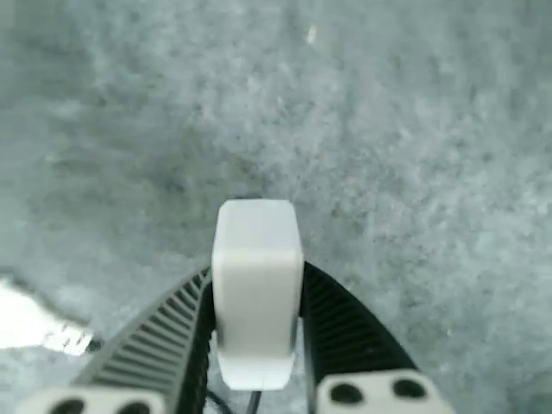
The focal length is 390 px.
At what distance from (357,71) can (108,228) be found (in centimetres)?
10.1

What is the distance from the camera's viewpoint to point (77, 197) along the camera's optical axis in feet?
0.447

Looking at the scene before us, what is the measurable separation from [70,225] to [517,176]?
0.157 meters

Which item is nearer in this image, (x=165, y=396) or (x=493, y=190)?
(x=165, y=396)

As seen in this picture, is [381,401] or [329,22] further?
[329,22]

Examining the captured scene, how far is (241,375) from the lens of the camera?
0.119 meters

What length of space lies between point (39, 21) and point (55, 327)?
0.115 m

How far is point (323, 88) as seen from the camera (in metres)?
0.122

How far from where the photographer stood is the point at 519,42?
0.382 ft

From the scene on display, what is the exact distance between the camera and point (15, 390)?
173mm

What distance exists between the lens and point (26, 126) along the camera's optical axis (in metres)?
0.126

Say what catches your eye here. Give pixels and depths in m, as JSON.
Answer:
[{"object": "white held plug", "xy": [257, 294], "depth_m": 0.105}, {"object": "black lead", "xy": [252, 401], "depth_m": 0.174}]

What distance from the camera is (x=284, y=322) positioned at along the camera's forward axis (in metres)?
0.109

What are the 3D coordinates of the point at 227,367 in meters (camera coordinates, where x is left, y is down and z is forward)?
(0.014, 0.048, 0.117)

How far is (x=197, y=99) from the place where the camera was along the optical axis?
123mm

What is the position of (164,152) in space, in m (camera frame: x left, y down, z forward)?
(0.037, -0.018, 0.130)

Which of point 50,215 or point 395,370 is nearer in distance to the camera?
point 395,370
